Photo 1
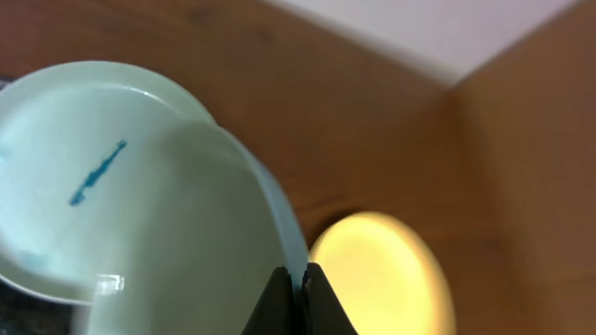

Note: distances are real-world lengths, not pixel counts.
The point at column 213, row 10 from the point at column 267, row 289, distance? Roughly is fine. Roughly 44 cm
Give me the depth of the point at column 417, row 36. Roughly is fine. Roughly 59 cm
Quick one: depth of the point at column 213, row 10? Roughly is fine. Roughly 44 cm
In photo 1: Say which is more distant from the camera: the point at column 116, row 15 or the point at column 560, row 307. The point at column 560, row 307
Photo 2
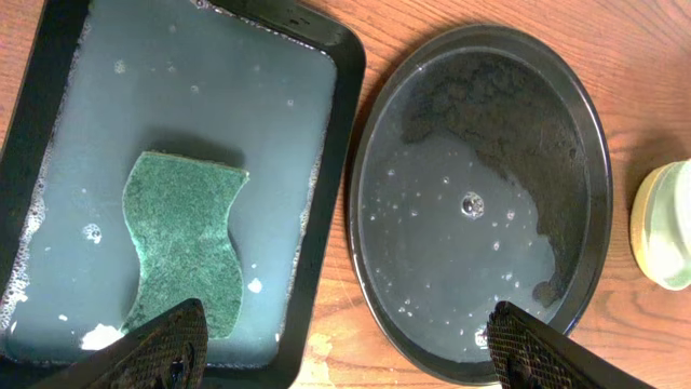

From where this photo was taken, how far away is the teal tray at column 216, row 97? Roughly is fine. Roughly 25 cm
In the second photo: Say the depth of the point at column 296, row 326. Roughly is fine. Roughly 27 cm
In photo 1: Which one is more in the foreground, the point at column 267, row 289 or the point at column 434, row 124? The point at column 267, row 289
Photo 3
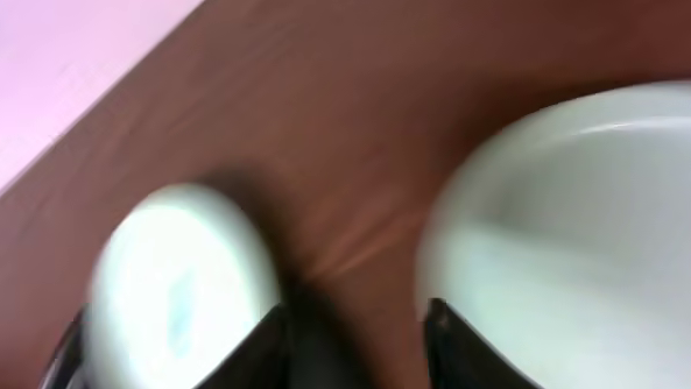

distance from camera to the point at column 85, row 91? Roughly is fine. Roughly 43 cm
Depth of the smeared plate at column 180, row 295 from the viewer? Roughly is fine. Roughly 30 cm
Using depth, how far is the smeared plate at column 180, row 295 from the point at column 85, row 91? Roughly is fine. Roughly 29 cm
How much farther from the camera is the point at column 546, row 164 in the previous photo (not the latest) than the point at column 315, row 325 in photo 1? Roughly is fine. 34 cm
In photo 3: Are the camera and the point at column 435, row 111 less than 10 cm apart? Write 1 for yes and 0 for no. 0
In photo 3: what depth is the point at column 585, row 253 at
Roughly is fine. Roughly 19 cm
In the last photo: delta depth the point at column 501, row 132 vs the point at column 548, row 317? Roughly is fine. Roughly 3 cm
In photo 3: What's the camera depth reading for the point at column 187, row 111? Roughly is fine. Roughly 37 cm
